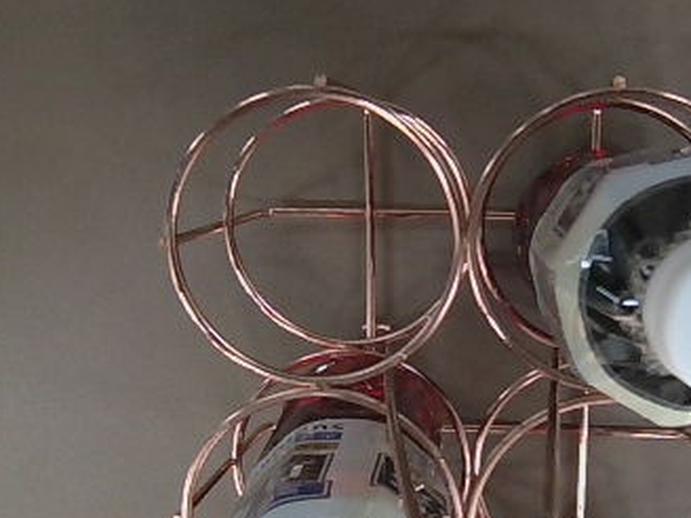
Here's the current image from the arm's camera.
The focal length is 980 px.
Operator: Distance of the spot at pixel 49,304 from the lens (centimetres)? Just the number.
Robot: 43.1
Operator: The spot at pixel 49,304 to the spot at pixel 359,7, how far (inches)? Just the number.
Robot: 7.0
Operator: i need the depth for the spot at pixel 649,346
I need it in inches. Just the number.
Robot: 7.8
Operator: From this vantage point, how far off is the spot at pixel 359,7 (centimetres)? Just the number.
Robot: 39.1
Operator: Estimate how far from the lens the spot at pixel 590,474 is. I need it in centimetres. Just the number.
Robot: 39.1
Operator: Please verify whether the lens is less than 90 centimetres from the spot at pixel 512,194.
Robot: yes
